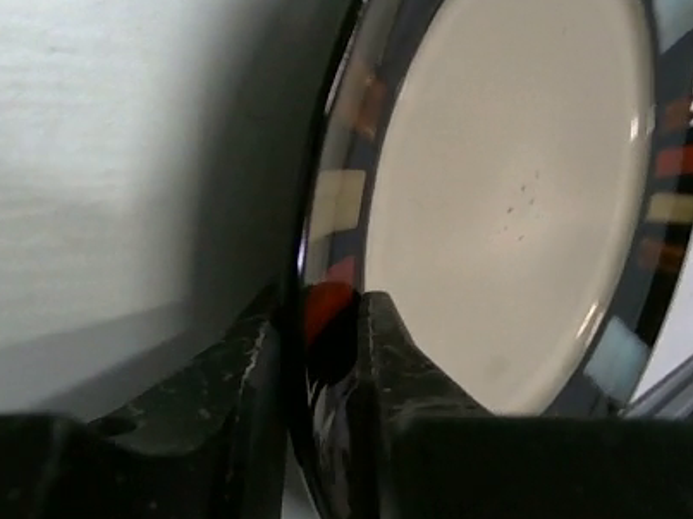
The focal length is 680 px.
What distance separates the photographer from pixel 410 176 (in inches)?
6.22

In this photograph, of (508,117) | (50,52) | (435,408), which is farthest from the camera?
(508,117)

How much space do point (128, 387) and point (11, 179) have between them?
46 millimetres

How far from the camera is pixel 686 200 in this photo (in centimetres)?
26.4

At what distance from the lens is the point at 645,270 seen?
0.863ft

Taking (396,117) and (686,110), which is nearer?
(396,117)

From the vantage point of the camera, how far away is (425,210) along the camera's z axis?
0.167 m

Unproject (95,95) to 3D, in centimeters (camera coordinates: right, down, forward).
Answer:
(-4.1, -2.7, 11.0)

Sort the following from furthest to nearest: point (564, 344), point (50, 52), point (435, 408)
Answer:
point (564, 344)
point (50, 52)
point (435, 408)

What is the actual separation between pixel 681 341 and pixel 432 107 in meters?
0.320

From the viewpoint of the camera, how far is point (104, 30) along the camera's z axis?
10.8cm

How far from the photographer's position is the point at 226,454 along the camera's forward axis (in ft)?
0.227

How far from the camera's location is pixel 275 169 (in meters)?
0.143

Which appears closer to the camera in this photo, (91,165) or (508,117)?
(91,165)

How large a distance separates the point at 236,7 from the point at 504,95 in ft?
0.270

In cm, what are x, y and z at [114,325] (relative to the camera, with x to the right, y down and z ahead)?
(-4.2, 1.2, 12.4)

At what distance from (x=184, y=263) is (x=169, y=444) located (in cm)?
6.8

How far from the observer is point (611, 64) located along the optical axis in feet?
0.702

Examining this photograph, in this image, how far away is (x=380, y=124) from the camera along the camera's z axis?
13.5 centimetres

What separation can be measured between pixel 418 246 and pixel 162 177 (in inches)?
2.74

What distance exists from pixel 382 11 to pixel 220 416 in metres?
0.078

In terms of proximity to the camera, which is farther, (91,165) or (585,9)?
(585,9)

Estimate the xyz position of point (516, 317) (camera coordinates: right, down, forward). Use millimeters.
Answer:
(55, 18, 217)
